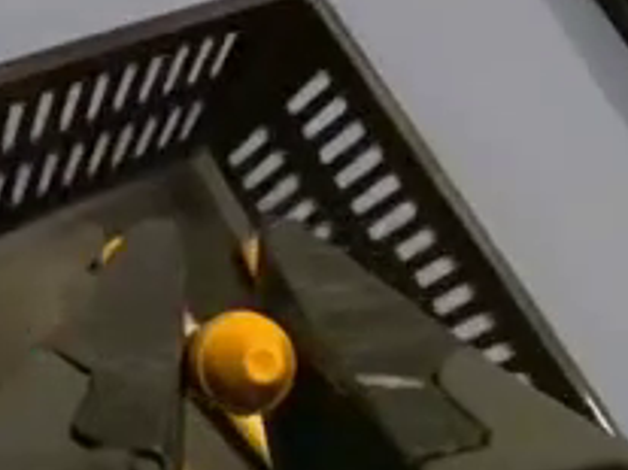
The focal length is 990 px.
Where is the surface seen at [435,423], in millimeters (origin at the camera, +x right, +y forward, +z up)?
(7, 68, -12)

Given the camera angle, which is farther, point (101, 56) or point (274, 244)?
point (101, 56)

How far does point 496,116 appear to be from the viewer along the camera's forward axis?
12.27 inches

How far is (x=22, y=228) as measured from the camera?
215 millimetres

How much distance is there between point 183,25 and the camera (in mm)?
197

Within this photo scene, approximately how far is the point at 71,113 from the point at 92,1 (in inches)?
2.83

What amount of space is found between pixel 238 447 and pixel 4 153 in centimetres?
8.3

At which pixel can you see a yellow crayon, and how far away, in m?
(241, 365), 0.086 m

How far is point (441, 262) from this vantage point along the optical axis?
222mm

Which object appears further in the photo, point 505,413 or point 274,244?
point 274,244

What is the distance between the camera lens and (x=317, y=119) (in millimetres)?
248

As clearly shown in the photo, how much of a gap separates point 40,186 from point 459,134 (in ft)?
0.454

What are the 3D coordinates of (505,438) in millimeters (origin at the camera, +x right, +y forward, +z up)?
(11, 67, -12)

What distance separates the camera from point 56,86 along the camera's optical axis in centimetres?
18.1

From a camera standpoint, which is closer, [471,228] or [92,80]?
[92,80]

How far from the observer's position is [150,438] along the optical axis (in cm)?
6.3

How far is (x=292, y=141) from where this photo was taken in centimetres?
23.1

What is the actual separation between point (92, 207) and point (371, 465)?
6.53 inches
